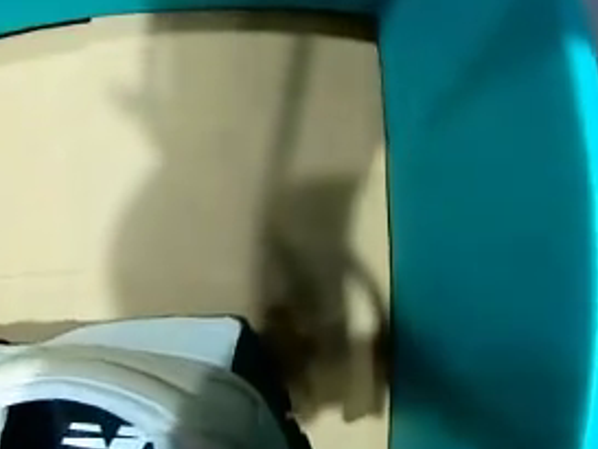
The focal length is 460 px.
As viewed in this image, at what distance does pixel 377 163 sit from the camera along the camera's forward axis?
22.1 centimetres

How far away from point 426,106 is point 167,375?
13.8 cm

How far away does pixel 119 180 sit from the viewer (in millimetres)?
204

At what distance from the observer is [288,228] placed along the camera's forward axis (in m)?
0.212

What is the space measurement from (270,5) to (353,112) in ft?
0.232

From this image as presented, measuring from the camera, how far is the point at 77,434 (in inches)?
5.91

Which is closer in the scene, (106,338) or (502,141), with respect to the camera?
(502,141)

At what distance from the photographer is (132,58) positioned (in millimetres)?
211

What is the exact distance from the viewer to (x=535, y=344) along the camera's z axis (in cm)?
10.5

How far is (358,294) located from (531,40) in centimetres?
14.0

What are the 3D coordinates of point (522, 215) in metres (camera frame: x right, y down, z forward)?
(0.060, -0.005, 0.115)

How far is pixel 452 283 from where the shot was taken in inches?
6.14

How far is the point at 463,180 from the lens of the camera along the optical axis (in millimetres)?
149

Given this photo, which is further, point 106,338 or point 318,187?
point 318,187

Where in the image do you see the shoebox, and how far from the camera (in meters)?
(489, 250), 0.131 meters

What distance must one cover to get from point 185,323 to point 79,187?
3.29 inches

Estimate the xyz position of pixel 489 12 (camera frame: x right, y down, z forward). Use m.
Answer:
(0.058, -0.069, 0.125)

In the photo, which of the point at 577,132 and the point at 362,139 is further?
the point at 362,139
